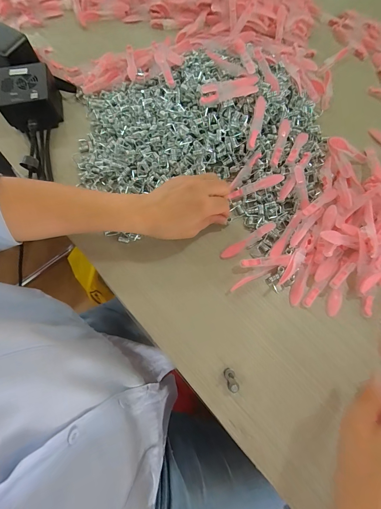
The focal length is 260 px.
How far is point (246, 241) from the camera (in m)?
0.341
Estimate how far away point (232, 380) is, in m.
0.286
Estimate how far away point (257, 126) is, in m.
0.355
